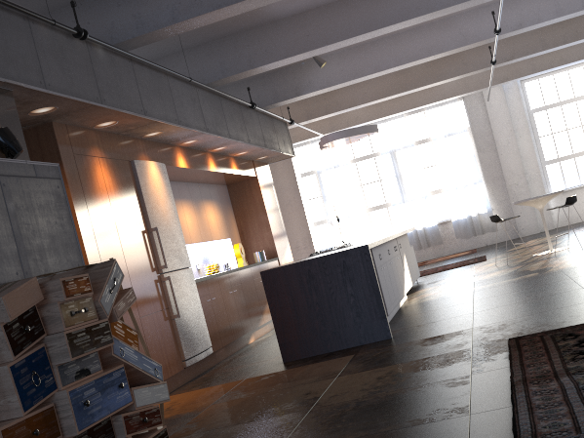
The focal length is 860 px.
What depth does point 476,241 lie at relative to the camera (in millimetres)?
21774

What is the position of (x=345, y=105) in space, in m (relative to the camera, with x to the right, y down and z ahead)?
(1.03, -2.17, 16.77)

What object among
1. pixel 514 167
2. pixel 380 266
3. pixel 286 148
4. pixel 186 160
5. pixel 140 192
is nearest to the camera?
pixel 140 192

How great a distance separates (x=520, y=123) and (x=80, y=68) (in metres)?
16.1

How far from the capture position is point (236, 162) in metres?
13.4

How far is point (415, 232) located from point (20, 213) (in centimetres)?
1702

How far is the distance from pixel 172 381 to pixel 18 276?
3.65 m

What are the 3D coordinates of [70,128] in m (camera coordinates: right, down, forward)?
(-2.03, -0.83, 7.93)

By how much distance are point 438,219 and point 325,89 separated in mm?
8953

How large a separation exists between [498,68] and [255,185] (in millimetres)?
7270

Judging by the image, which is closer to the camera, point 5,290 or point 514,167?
point 5,290

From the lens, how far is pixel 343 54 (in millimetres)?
13851

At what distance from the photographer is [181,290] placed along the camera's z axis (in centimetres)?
942

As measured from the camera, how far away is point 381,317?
854 cm

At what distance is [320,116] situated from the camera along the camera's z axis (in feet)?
55.4

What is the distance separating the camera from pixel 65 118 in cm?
762

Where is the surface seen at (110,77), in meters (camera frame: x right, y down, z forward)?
(-1.65, -1.28, 7.87)

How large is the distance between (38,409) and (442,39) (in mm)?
10774

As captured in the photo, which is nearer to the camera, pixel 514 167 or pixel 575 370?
pixel 575 370

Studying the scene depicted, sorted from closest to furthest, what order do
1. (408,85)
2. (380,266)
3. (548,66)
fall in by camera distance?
(380,266) < (408,85) < (548,66)

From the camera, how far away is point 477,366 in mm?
5898

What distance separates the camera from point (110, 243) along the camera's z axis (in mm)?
8099

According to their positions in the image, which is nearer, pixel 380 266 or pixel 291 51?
pixel 380 266
